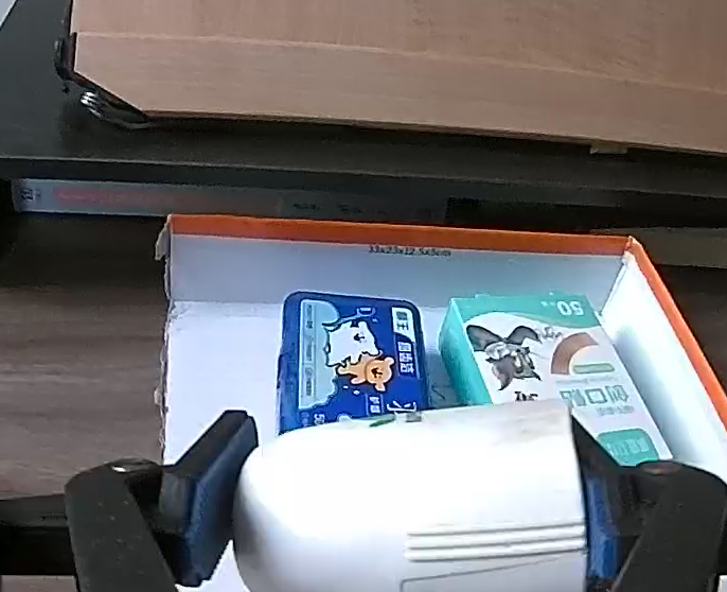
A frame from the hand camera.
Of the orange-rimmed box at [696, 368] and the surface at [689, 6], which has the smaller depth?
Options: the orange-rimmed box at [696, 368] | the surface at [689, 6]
the orange-rimmed box at [696, 368]
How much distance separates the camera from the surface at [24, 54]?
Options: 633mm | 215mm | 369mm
369mm
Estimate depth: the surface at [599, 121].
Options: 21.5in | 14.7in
14.7in
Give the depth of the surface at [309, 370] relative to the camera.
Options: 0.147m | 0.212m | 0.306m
0.306m
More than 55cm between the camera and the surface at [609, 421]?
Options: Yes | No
No
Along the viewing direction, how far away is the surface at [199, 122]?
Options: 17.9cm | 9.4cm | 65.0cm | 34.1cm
34.1cm
